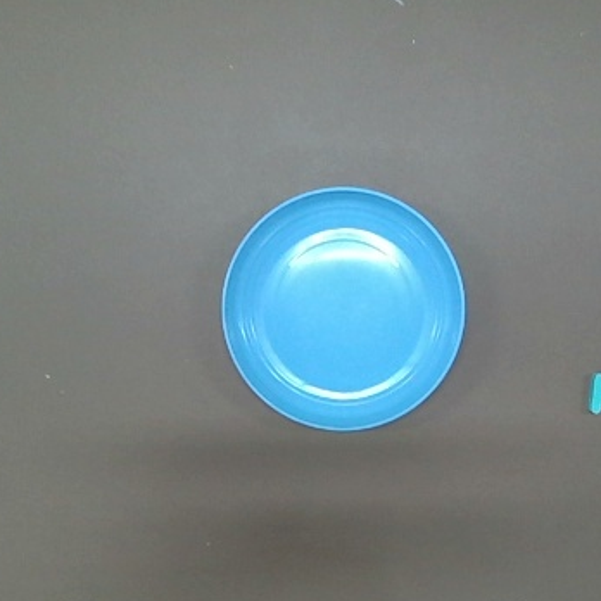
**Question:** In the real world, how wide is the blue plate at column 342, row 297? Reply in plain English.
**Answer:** Best guess: 19.6 cm.

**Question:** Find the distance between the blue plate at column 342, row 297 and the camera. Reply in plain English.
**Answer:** It's 55.9 cm away.

